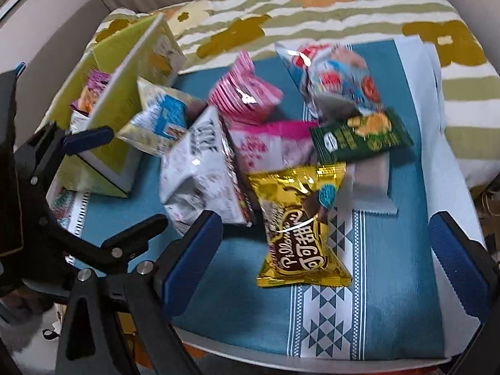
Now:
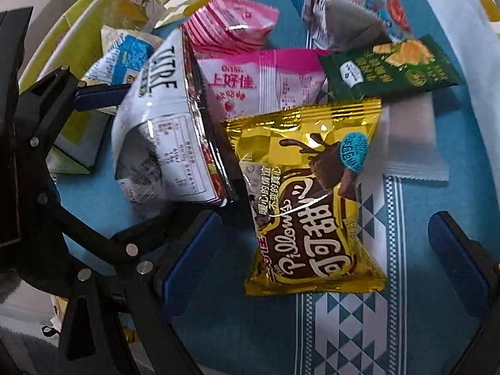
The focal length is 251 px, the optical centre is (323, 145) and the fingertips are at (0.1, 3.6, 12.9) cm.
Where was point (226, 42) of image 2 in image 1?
[245, 111]
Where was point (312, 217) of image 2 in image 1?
[301, 233]
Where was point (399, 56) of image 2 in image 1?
[365, 128]
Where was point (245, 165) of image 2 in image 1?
[262, 202]
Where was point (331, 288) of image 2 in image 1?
[315, 282]
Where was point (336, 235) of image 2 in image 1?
[315, 243]
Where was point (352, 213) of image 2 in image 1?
[324, 231]
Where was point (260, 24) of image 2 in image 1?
[270, 100]
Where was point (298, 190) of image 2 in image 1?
[293, 217]
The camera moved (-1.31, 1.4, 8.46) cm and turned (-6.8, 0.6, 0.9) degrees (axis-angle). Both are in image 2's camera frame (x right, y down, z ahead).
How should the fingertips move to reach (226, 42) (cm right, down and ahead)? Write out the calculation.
In image 1: (245, 111)
Lens distortion: too large to triangulate
Depth ~ 17.1 cm
Right of the camera ~ -7.4 cm
Down from the camera ~ -7.9 cm
Offset = (right, down, depth) - fingertips = (-7.4, -7.9, 17.1) - (0.1, 3.6, 12.9) = (-7.5, -11.5, 4.2) cm
Between the fingers? no
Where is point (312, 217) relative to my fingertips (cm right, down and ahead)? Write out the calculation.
In image 1: (301, 233)
Lens distortion: too large to triangulate
Depth ~ 11.3 cm
Right of the camera ~ -0.5 cm
Down from the camera ~ 3.4 cm
Offset = (right, down, depth) - fingertips = (-0.5, 3.4, 11.3) - (0.1, 3.6, 12.9) = (-0.6, -0.2, -1.6) cm
Between the fingers? yes
